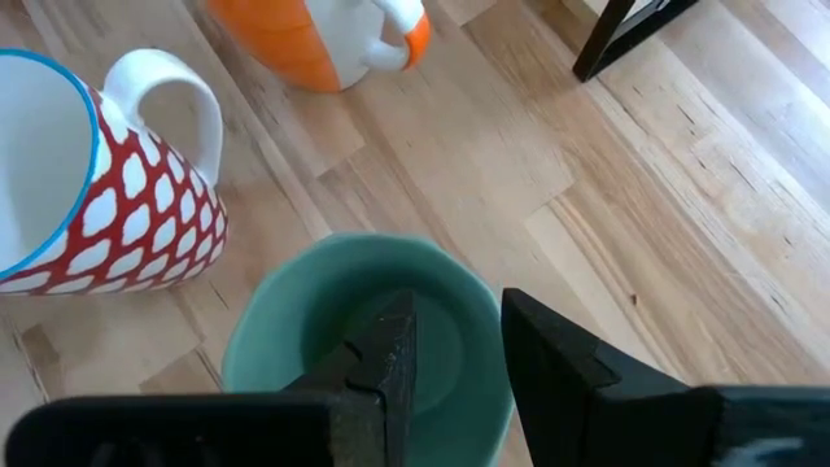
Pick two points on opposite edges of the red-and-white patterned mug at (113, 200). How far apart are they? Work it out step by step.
Physical span ≈ 8.8 cm
Edge pixels: (113, 65), (113, 291)
Apparent span = 291 - 65 = 226 px
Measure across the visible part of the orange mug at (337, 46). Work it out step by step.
Physical span ≈ 8.1 cm
Edge pixels: (244, 46), (426, 46)
Apparent span = 426 - 244 = 182 px
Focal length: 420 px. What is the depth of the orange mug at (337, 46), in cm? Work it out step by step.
Distance from the camera = focal length · physical span / apparent span = 420 · 8.1 / 182 = 18.7 cm
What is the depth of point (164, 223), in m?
0.171
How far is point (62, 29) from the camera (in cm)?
27.3
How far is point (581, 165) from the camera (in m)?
0.235
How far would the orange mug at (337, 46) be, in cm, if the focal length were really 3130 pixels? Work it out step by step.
Distance from the camera = focal length · physical span / apparent span = 3130 · 8.1 / 182 = 139.3 cm
